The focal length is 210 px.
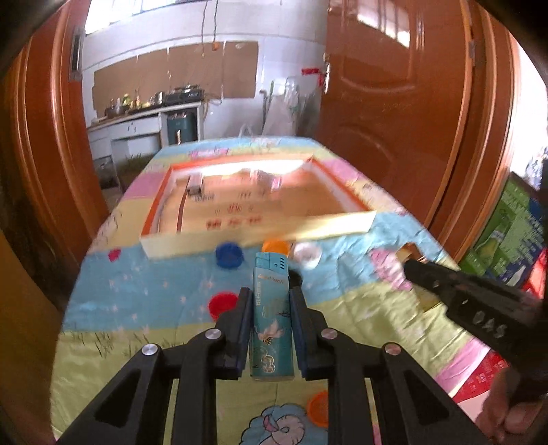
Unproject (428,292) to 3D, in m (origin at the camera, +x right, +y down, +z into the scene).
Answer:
(0.121, 0.041, 0.126)

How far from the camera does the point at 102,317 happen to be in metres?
0.150

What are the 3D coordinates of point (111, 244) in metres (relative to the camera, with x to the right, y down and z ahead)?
(-0.223, 0.007, 0.230)

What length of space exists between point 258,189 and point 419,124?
0.566 meters

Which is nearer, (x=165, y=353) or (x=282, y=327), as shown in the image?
(x=165, y=353)

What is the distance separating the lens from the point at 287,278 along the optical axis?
5.09 inches

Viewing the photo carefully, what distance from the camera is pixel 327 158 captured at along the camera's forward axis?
0.537 m

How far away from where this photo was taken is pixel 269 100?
1.802 m

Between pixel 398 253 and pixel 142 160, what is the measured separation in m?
2.146

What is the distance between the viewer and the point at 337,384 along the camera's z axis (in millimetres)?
50

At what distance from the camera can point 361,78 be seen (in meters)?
0.632

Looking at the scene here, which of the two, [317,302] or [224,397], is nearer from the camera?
[224,397]

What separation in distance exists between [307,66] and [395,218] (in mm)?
2245

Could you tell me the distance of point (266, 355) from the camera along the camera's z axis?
0.314ft

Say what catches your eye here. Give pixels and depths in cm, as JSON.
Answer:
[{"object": "teal rectangular box", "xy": [271, 322], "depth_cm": 10.7}]

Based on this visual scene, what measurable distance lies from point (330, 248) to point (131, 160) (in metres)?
2.159

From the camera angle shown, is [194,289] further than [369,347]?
Yes

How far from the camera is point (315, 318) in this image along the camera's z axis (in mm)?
89
